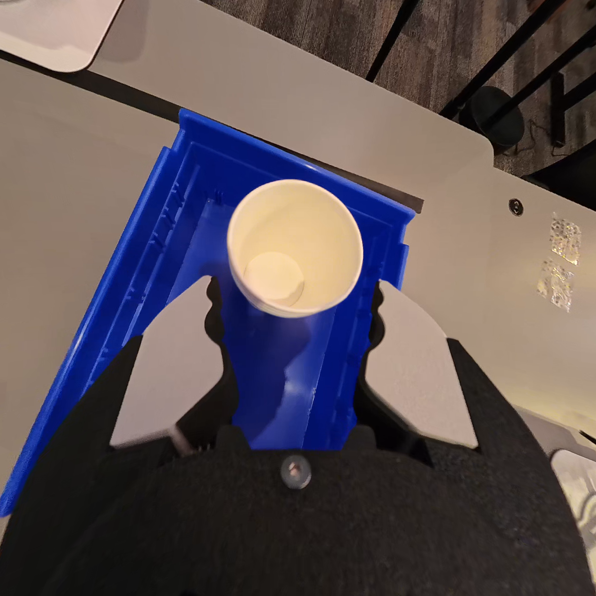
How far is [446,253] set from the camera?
1.193 feet

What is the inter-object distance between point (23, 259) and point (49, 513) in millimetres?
297

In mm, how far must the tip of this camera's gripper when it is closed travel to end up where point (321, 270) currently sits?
50

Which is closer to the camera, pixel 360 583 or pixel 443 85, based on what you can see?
pixel 360 583

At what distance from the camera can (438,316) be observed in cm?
34.6

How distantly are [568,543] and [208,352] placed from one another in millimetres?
88

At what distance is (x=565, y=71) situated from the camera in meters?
1.74

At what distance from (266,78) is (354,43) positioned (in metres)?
1.48

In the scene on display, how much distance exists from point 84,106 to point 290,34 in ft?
4.78

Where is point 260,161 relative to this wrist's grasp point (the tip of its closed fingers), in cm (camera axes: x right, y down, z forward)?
(-3.2, -10.8, 7.3)

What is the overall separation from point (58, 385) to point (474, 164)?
0.56 meters

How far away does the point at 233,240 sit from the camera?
0.491 feet

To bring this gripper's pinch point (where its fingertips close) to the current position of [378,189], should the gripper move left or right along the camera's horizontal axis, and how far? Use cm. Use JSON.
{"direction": "right", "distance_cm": 11.2}

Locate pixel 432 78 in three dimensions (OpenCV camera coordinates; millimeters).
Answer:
(763, -1240, 1414)

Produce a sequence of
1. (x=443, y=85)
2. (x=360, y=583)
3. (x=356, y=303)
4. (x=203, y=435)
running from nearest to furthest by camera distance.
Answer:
(x=360, y=583), (x=203, y=435), (x=356, y=303), (x=443, y=85)

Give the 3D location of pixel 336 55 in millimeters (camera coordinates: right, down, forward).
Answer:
(195, -1232, 1271)

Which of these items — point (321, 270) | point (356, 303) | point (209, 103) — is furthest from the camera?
point (209, 103)

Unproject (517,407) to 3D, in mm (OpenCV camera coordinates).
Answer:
(346, 173, 394)

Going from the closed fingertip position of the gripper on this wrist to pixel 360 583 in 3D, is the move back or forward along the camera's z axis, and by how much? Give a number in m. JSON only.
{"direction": "back", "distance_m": 0.106}

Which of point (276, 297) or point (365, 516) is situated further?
point (276, 297)

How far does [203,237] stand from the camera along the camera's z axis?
0.28 m

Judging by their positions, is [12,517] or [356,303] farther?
[356,303]

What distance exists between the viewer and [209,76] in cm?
30.9

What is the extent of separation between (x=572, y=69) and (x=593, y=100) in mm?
265

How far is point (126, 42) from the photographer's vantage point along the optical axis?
28.9 cm

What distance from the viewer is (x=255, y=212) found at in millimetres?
165

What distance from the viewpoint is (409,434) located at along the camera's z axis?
0.198ft
